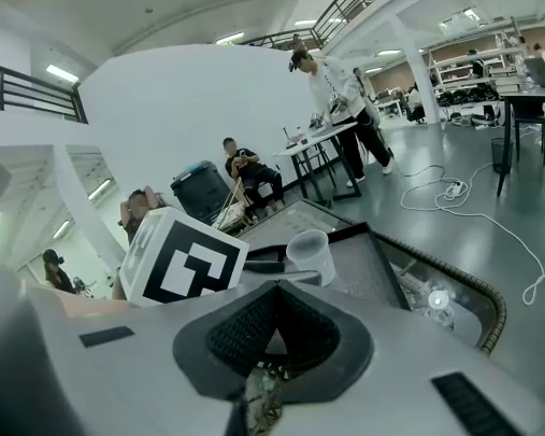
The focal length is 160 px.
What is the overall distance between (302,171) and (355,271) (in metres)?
2.613

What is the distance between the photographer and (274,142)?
2477 millimetres

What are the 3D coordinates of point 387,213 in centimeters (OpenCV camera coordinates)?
(95.2, -2.1, 118.0)

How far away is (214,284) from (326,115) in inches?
71.73

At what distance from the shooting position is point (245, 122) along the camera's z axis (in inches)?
88.87

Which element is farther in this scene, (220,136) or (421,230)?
(220,136)

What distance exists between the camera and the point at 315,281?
182 mm

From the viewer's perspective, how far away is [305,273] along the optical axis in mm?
185

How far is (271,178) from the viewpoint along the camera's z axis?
202.3cm

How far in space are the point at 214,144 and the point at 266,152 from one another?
0.819 meters

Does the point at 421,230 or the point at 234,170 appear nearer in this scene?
the point at 421,230

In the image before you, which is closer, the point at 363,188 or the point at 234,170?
the point at 363,188

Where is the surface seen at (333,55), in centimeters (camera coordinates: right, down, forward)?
(174.8, -459.5, 316.5)

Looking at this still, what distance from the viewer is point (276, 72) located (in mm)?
2123

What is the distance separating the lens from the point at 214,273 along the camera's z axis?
0.105 metres

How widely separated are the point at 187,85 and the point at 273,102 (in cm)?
138.9

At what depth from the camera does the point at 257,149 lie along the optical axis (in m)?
2.434
